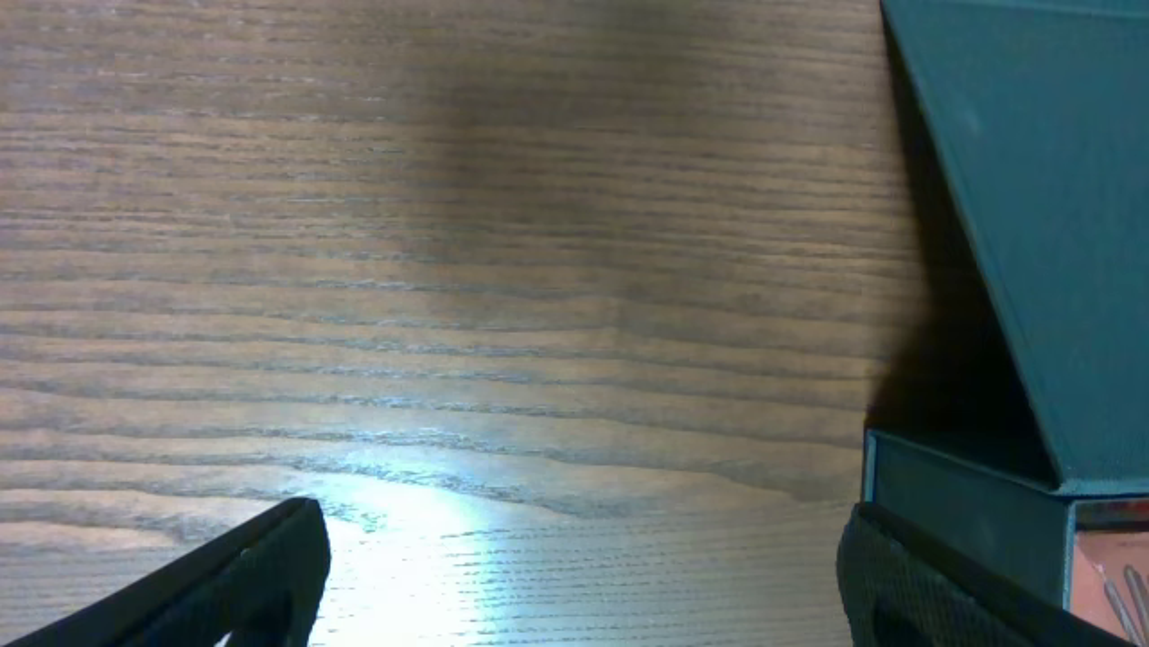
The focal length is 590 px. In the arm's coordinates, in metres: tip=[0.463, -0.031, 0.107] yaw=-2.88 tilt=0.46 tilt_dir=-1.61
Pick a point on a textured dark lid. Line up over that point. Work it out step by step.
Textured dark lid: at (1027, 69)
Going straight down, the gripper lands at: (528, 413)
Gap right in the image: about 0.179 m
Gap up in the image: about 0.128 m
Image right, in the arm's axes = (cos(yaw), sin(yaw)) = (cos(-2.88), sin(-2.88)) = (-0.966, -0.259)
Image up, in the arm's axes = (-sin(yaw), cos(yaw)) = (0.259, -0.966)
Move = gap right * image right + gap up * image up = 0.179 * (-0.966, -0.259) + 0.128 * (0.259, -0.966) = (-0.140, -0.170) m
Target = tip + move = (0.463, -0.031) + (-0.140, -0.170) = (0.323, -0.201) m
Distance to move = sqrt((-0.140)^2 + (-0.170)^2) = 0.220 m
Lined up already (within 0.02 m)? 0.220 >= 0.02, so no
